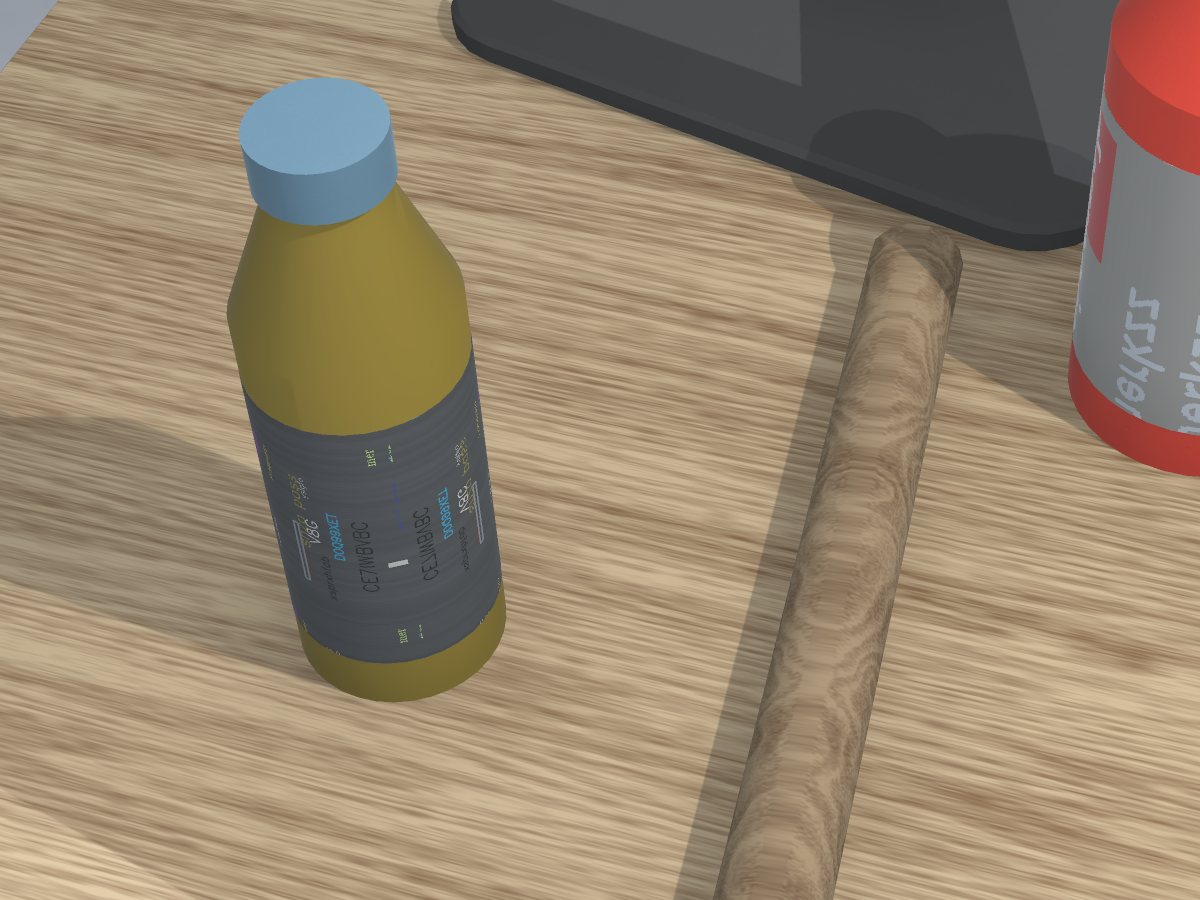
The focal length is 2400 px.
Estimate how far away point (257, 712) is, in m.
0.57
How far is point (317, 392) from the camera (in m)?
0.49
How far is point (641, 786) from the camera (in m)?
0.55
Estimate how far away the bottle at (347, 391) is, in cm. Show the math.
True span ≈ 4.9 cm
Opposite edges: (248, 414), (474, 364)
Apparent span = √((474 − 248)² + (414 − 364)²) = 231 px
Distance = focal length × true span ÷ apparent span = 2400 × 4.9 ÷ 231 = 50.9 cm
